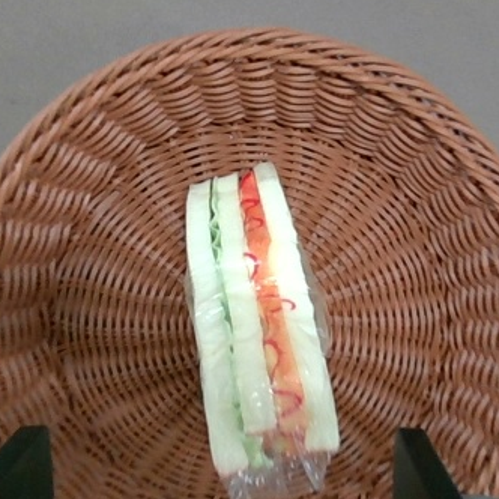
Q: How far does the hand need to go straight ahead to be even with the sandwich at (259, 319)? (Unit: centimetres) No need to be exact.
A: Approx. 8 centimetres
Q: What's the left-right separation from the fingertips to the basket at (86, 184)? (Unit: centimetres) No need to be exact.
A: Left by 8 centimetres
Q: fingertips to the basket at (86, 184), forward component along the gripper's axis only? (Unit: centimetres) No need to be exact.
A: Approx. 15 centimetres
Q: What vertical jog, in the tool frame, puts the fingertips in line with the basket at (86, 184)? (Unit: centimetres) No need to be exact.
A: Up by 6 centimetres
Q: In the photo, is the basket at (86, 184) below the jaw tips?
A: No
